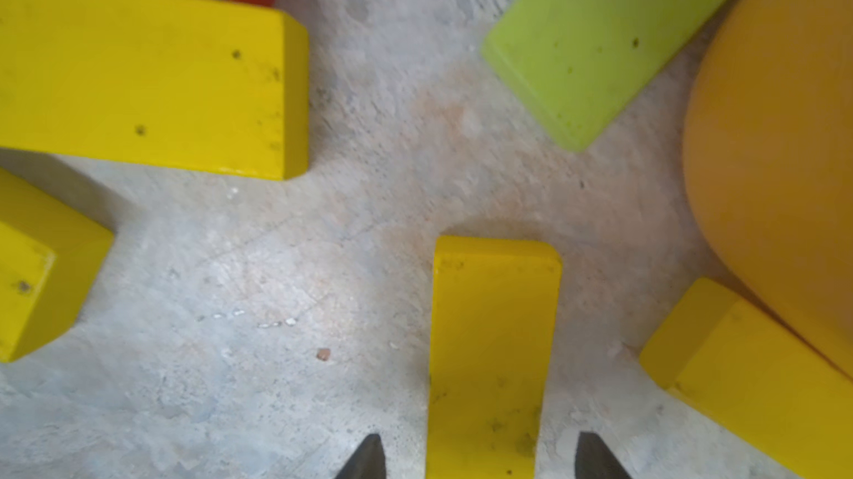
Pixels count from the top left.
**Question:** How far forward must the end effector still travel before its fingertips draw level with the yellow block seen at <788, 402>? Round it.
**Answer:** 1 centimetre.

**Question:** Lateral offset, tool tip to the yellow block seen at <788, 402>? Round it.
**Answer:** Right: 8 centimetres.

